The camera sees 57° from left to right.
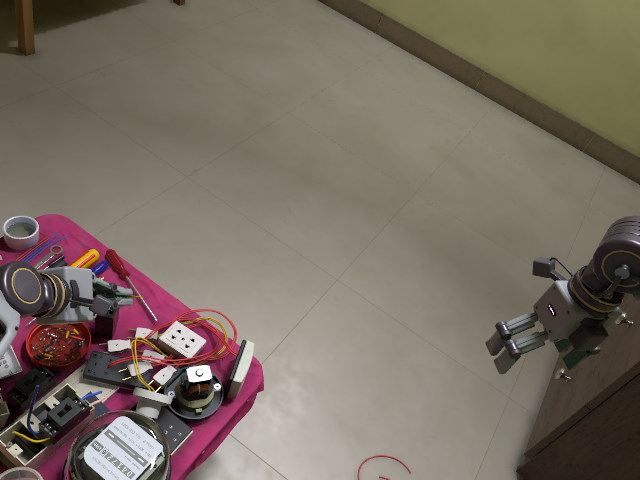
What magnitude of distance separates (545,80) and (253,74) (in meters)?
1.368

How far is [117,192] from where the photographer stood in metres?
1.782

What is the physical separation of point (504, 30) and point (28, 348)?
2474mm

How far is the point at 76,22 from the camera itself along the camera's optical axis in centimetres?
234.4

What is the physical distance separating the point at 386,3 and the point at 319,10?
35.4cm

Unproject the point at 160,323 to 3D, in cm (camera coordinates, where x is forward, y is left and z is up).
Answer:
(116.5, 31.7, -16.6)

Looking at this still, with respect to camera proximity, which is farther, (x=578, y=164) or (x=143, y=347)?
(x=578, y=164)

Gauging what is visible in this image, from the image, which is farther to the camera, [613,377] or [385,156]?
[385,156]

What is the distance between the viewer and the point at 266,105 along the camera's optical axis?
2.327 metres

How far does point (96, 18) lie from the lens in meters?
2.405

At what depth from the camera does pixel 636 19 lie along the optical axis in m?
2.437

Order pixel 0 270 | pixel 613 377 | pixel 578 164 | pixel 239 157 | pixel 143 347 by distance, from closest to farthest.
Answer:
1. pixel 0 270
2. pixel 143 347
3. pixel 613 377
4. pixel 239 157
5. pixel 578 164

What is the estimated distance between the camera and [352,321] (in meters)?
1.700

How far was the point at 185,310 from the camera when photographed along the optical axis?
1.202m

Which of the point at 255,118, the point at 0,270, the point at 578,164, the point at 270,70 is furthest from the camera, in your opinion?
the point at 578,164

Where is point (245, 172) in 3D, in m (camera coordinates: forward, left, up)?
(2.014, 0.256, 0.232)

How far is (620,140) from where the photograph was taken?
8.892 feet

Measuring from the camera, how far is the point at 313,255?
1837 mm

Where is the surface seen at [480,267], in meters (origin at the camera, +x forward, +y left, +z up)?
(2.026, -0.555, -0.095)

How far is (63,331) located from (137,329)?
5.18 inches

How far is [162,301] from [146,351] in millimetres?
131

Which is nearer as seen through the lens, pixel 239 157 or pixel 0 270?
pixel 0 270

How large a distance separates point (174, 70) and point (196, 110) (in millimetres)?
259
